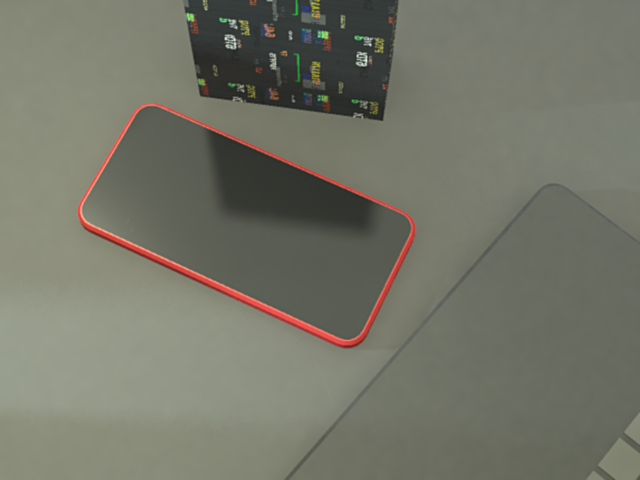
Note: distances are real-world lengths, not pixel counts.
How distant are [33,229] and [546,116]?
251 mm

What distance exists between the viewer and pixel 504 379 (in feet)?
1.944

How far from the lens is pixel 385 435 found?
583mm

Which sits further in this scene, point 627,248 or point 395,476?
point 627,248

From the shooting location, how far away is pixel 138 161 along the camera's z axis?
635 mm

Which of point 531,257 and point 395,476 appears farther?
point 531,257

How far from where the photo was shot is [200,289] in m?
0.621

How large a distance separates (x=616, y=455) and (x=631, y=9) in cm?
23.1

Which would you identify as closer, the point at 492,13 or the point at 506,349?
the point at 506,349

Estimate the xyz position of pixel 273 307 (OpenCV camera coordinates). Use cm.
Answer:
(-2.1, 3.1, 60.9)

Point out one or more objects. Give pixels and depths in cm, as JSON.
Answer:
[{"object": "phone", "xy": [248, 224], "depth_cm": 62.4}]

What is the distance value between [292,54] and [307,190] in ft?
0.216

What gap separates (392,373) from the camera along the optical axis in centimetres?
59.4

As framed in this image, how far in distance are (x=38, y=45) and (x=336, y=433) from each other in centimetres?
24.7

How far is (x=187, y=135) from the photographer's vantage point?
2.101 feet

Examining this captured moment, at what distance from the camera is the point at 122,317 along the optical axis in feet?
2.020

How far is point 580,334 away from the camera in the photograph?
60.0 cm

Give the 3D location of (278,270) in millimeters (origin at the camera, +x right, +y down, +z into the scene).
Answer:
(-19, 14, 615)
